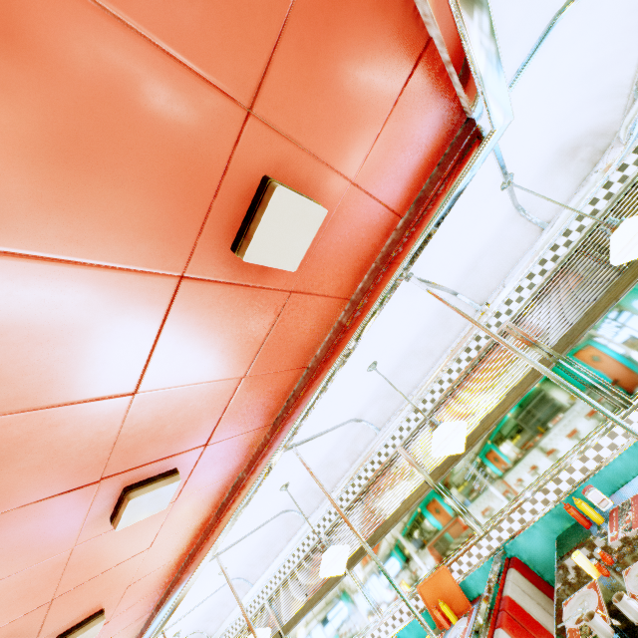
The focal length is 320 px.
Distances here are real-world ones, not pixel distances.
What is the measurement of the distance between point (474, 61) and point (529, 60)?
2.26ft

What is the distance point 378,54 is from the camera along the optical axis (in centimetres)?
127

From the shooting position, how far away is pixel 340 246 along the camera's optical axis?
190cm

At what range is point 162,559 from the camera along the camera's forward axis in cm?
315

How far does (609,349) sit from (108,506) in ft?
13.9

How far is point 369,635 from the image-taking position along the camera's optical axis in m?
4.33

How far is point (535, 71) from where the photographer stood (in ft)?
6.14

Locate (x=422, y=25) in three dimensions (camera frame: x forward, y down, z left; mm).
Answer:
(1326, -1220, -429)

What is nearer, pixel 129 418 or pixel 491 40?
pixel 491 40

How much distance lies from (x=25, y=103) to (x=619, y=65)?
3164mm

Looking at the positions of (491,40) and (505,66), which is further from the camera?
(505,66)

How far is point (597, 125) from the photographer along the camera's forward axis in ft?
8.83

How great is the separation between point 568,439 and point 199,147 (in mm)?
3937

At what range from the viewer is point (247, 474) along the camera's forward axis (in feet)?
9.90

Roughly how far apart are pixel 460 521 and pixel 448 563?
52 cm

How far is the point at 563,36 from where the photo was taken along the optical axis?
5.92 feet

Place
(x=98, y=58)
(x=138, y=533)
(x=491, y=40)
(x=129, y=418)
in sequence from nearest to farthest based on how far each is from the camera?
1. (x=98, y=58)
2. (x=491, y=40)
3. (x=129, y=418)
4. (x=138, y=533)

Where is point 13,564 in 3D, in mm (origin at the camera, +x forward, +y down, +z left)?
(1731, 1334, 1658)

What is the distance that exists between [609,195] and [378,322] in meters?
2.51

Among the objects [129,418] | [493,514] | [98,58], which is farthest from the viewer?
[493,514]

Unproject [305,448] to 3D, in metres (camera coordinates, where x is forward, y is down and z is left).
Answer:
(3.57, 1.44, 0.15)

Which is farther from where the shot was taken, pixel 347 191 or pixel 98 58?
pixel 347 191

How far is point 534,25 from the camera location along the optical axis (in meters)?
1.61
